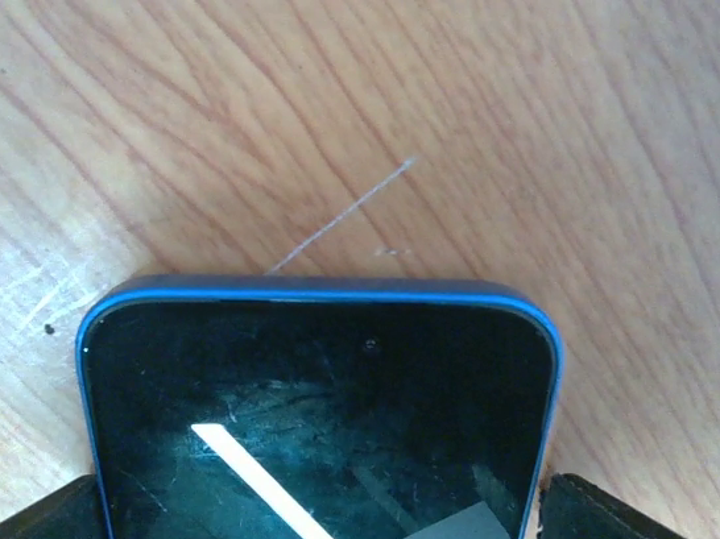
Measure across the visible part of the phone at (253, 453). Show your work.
Physical size ~ 7.0 cm
Edges: (92, 453), (543, 453)
Size in the image = 543 - 92 = 451 px
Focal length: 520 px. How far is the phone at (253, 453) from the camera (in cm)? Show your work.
Depth = focal length * physical size / size in the image = 520 * 7.0 / 451 = 8.1 cm
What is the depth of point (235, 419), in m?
0.078
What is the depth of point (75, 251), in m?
0.078
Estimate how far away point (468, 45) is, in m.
0.068
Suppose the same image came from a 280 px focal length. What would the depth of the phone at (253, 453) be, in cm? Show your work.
Depth = focal length * physical size / size in the image = 280 * 7.0 / 451 = 4.3 cm
